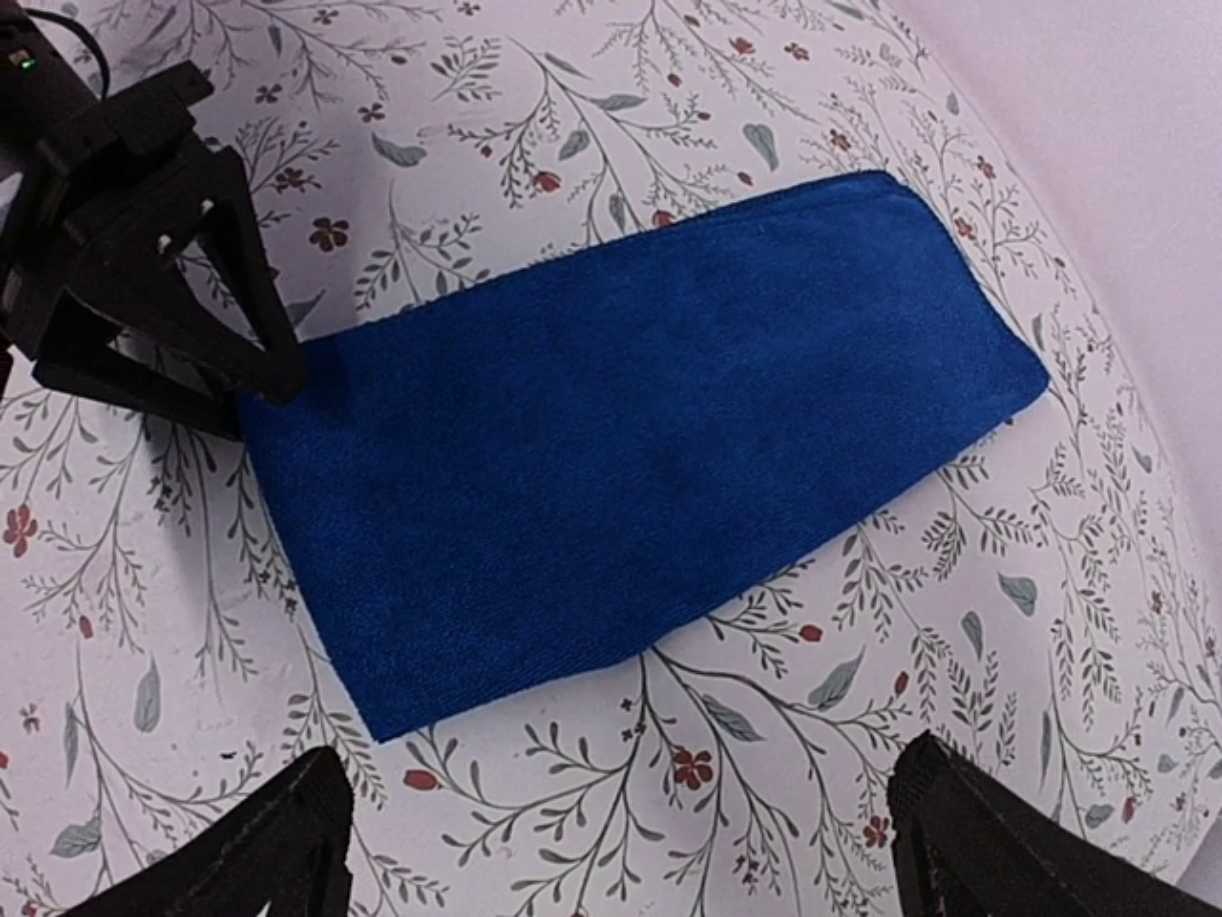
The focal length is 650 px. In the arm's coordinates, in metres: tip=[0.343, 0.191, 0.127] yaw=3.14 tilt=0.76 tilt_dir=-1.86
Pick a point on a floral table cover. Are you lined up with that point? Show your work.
Floral table cover: at (434, 144)
Going straight down, the gripper lands at: (530, 710)
Gap right in the image ≈ -0.047 m
Gap up in the image ≈ 0.226 m
Image right, in the arm's axes = (cos(yaw), sin(yaw)) = (cos(3.14), sin(3.14)) = (-1.000, 0.002)
Image up, in the arm's axes = (-sin(yaw), cos(yaw)) = (-0.002, -1.000)
Move = gap right × image right + gap up × image up = -0.047 × (-1.000, 0.002) + 0.226 × (-0.002, -1.000) = (0.047, -0.226) m
Goal = tip + move = (0.343, 0.191) + (0.047, -0.226) = (0.390, -0.035) m
Length of the move = √(0.047² + (-0.226)²) = 0.231 m
Lined up (within 0.02 m)? 0.231 ≥ 0.02, so no
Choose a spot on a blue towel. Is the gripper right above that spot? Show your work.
Blue towel: at (527, 472)
Going straight down, the gripper lands at: (530, 710)
Gap right in the image ≈ -0.002 m
Gap up in the image ≈ 0.080 m
Image right, in the arm's axes = (cos(yaw), sin(yaw)) = (cos(3.14), sin(3.14)) = (-1.000, 0.002)
Image up, in the arm's axes = (-sin(yaw), cos(yaw)) = (-0.002, -1.000)
Move = gap right × image right + gap up × image up = -0.002 × (-1.000, 0.002) + 0.080 × (-0.002, -1.000) = (0.002, -0.080) m
Goal = tip + move = (0.343, 0.191) + (0.002, -0.080) = (0.345, 0.111) m
Length of the move = √(0.002² + (-0.080)²) = 0.080 m
Lined up (within 0.02 m)? 0.080 ≥ 0.02, so no
